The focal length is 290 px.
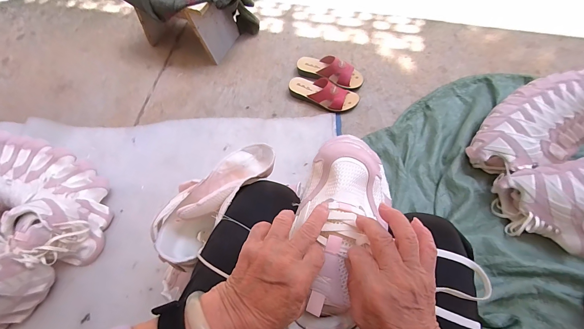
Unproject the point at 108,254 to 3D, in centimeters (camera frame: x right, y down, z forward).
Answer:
(-50.2, 24.5, 78.7)

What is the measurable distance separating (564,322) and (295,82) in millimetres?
929

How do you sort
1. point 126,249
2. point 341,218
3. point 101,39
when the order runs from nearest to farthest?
point 341,218 → point 126,249 → point 101,39

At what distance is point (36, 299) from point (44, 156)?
365 millimetres

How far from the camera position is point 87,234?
749mm

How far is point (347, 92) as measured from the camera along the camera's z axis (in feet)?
3.06

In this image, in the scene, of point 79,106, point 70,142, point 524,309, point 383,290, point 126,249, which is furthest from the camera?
point 79,106

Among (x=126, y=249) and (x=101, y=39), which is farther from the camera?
(x=101, y=39)

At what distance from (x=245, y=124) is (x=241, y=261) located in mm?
705

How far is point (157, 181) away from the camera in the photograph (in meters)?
0.88

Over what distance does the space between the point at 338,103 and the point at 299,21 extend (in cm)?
46.8

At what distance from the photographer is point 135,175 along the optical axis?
87.7 centimetres

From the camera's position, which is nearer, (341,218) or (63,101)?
(341,218)

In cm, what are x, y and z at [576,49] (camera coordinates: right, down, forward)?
(103.2, -41.6, 104.6)

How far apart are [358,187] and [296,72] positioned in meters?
0.75

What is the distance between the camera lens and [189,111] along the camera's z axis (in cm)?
96.9

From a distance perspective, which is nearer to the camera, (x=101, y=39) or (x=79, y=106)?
(x=79, y=106)

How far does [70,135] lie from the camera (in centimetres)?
90.5

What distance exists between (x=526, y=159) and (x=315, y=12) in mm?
888

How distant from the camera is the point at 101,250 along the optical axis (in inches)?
30.94

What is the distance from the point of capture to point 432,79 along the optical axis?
38.78 inches

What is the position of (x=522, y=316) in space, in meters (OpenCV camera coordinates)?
(0.539, 0.354, 0.675)

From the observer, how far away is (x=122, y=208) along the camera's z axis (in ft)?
2.75
